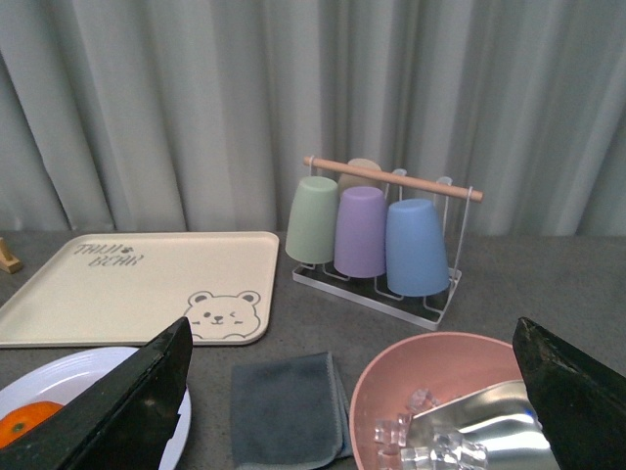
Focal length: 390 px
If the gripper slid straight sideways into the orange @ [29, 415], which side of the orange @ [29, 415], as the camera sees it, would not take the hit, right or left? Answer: Left
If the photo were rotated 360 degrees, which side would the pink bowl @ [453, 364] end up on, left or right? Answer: Right
